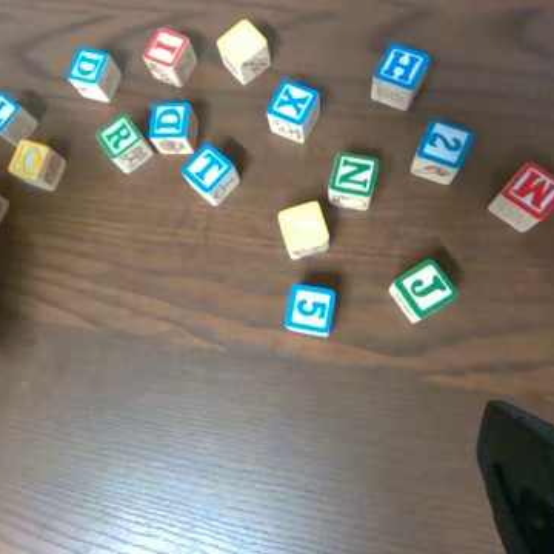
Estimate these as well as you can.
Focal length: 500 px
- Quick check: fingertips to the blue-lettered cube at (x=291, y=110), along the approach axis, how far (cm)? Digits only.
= 31.6
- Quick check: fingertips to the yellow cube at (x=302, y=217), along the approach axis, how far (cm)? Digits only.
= 26.5
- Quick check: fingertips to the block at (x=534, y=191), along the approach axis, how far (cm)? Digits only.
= 24.7
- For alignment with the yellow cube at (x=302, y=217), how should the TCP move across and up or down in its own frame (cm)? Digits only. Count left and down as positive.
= -6.0, 3.9
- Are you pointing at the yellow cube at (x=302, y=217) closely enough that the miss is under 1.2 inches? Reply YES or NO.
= NO
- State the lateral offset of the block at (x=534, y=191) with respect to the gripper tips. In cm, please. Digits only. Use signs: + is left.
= -20.8
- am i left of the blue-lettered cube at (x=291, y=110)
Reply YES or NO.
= YES
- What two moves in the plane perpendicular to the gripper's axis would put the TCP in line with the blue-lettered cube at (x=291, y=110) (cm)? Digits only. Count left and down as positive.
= -5.5, -2.9
